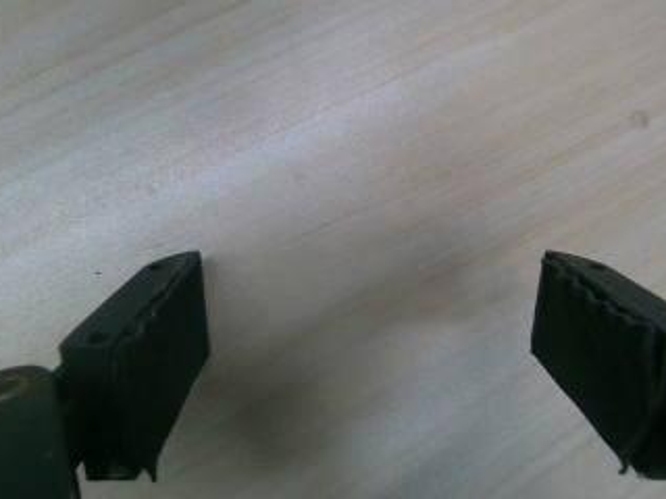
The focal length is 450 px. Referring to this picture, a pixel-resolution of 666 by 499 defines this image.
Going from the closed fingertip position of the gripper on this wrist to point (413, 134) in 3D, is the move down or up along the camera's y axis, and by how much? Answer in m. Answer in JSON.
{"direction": "up", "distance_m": 0.037}

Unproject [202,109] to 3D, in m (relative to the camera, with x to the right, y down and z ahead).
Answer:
(-0.030, -0.033, 0.104)

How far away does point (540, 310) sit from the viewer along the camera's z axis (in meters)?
0.09

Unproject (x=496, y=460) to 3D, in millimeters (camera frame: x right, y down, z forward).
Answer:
(42, 54, 116)

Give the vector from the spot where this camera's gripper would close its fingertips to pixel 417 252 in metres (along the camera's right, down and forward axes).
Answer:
(0.013, -0.007, 0.000)

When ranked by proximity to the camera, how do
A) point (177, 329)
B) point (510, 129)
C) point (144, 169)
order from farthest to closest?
point (510, 129), point (144, 169), point (177, 329)

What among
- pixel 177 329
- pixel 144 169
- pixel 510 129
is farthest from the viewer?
pixel 510 129

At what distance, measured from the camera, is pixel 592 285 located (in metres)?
0.08

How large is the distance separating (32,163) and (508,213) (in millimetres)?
114

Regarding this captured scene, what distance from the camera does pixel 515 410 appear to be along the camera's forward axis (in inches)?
4.62

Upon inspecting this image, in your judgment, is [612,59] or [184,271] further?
[612,59]

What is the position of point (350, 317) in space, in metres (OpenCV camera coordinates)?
(0.004, 0.016, 0.110)

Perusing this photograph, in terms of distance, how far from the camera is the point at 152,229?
3.96 inches

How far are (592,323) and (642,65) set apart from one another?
0.312ft

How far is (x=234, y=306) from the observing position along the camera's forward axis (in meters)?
0.10

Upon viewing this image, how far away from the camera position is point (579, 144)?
125 mm

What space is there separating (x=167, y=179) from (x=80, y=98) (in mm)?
26

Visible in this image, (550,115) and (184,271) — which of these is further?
(550,115)

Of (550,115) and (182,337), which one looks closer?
(182,337)

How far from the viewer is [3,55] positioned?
0.10 meters

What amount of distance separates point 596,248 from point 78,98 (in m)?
0.14

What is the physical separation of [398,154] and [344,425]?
68 millimetres

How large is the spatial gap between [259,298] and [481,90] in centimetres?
7.9

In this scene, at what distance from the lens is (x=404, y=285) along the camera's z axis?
4.44 inches

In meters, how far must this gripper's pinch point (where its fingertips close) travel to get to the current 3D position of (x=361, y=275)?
0.003

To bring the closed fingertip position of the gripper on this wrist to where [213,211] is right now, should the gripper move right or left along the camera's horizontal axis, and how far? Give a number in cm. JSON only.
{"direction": "left", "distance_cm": 3.6}

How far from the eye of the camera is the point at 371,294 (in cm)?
11.1
